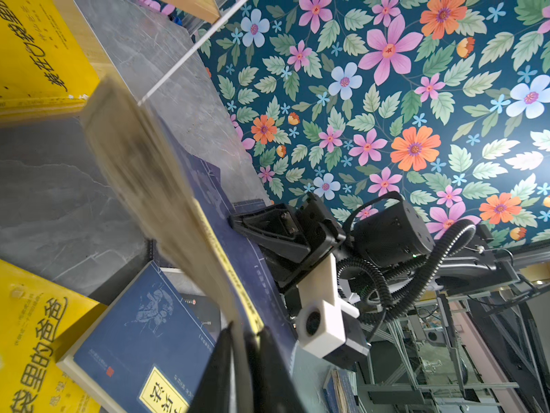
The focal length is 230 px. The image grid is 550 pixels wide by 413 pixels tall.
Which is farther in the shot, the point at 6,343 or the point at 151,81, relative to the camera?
the point at 151,81

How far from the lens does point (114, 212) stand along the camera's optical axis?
280 mm

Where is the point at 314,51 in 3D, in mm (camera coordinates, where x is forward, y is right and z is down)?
(678, 106, -413)

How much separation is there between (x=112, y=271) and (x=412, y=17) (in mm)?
812

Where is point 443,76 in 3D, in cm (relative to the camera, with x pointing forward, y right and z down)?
(64.3, 42.0, -30.6)

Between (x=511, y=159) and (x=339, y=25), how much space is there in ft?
1.81

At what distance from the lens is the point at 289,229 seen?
0.807 ft

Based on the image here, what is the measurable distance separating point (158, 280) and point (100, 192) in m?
0.13

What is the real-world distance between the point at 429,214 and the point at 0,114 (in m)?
0.93

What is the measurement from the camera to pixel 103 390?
182mm

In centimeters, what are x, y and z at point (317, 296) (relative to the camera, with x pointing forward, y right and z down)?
(21.7, 3.7, 7.8)

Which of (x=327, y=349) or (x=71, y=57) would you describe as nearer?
(x=327, y=349)

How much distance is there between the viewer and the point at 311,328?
0.19m

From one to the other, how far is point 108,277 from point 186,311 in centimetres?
11.0

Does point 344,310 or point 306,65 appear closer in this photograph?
point 344,310

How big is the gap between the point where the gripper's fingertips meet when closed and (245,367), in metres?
0.02

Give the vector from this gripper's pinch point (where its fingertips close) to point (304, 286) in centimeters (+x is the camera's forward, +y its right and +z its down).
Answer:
(14.4, 4.1, 2.4)

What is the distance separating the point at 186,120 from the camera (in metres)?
0.50

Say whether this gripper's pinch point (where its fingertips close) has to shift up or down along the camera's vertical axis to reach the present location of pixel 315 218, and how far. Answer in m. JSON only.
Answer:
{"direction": "up", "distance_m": 0.040}

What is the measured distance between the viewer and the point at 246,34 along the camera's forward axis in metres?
0.69

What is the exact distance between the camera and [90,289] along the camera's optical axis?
0.23 meters

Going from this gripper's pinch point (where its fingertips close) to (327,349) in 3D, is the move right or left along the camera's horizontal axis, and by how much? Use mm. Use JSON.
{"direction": "right", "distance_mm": 52}

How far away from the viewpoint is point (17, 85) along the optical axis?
0.18 metres

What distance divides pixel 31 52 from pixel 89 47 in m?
0.10

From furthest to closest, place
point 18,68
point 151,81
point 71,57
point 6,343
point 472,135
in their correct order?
point 472,135
point 151,81
point 71,57
point 18,68
point 6,343

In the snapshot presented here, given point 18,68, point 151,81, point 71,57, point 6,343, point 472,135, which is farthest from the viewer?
point 472,135

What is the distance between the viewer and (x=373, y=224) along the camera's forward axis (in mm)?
273
